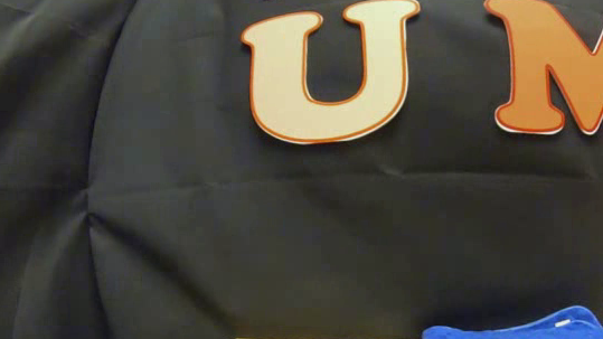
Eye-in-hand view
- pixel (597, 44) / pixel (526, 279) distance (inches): 21
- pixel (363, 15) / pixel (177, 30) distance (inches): 16
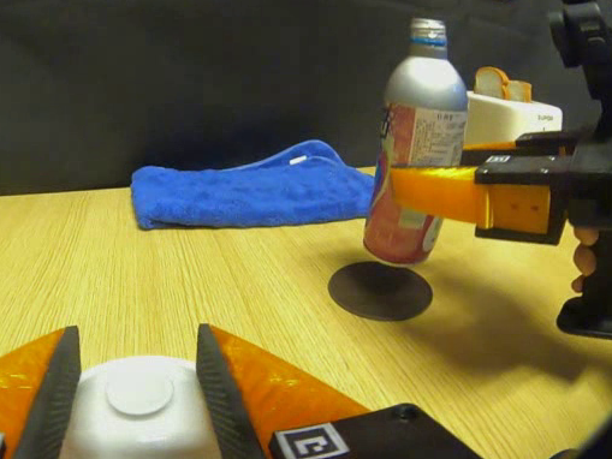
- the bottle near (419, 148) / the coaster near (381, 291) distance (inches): 6
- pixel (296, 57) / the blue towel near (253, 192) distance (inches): 10
